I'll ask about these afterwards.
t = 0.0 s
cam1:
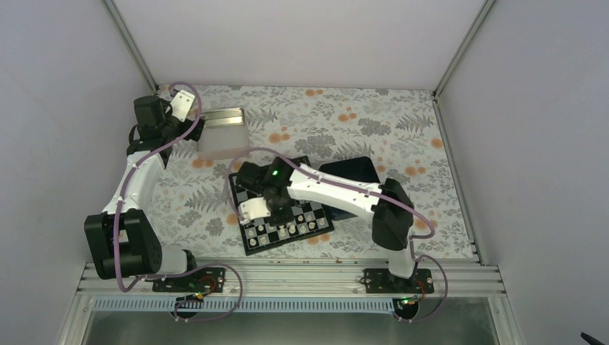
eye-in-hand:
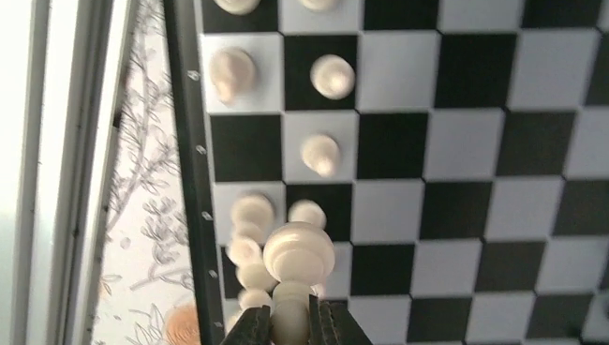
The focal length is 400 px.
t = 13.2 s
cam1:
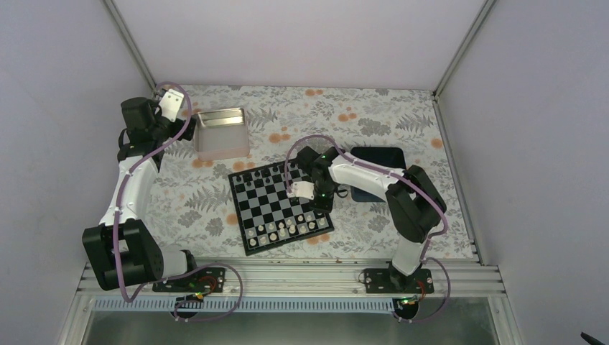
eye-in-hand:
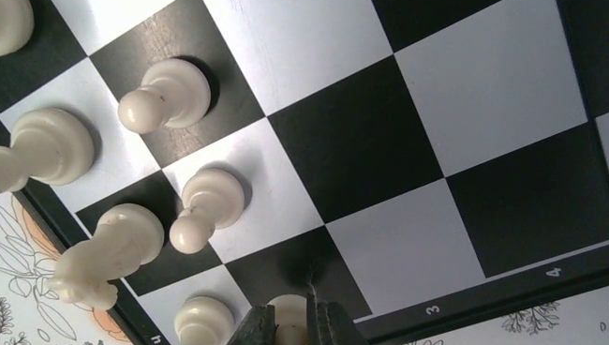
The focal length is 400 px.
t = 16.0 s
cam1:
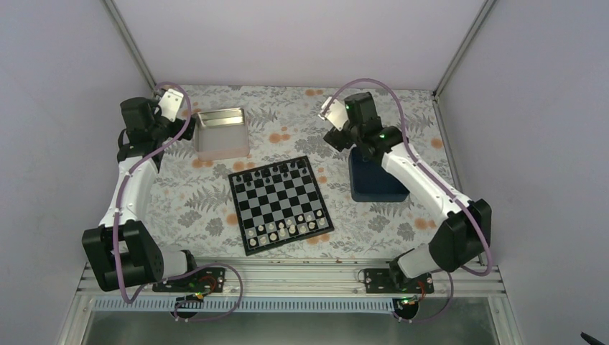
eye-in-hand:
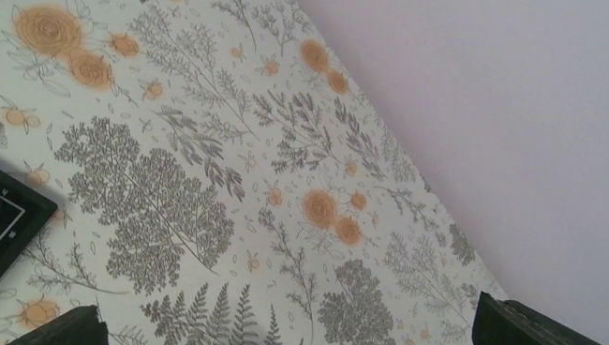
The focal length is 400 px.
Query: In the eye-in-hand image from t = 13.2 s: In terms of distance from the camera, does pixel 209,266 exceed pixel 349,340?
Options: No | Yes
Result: Yes
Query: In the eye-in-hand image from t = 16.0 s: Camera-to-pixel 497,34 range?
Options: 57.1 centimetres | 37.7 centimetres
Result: 37.7 centimetres
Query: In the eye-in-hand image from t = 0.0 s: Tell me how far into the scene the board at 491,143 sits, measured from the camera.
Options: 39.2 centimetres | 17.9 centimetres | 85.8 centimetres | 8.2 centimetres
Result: 17.9 centimetres
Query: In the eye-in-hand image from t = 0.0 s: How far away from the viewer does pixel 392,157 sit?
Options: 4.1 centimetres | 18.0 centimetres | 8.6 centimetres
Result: 18.0 centimetres
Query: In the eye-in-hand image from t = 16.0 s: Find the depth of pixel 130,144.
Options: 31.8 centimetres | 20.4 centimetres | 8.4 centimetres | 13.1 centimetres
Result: 31.8 centimetres
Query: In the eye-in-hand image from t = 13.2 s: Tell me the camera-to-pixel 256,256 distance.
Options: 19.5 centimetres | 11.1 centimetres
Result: 11.1 centimetres
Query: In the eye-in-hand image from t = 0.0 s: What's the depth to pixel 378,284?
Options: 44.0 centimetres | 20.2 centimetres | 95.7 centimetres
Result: 20.2 centimetres
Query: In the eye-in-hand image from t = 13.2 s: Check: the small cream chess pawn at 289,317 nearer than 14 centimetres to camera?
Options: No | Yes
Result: Yes
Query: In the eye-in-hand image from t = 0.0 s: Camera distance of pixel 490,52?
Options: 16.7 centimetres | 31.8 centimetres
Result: 16.7 centimetres
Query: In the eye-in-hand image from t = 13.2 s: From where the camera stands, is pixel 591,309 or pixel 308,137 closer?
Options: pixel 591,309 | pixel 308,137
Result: pixel 308,137
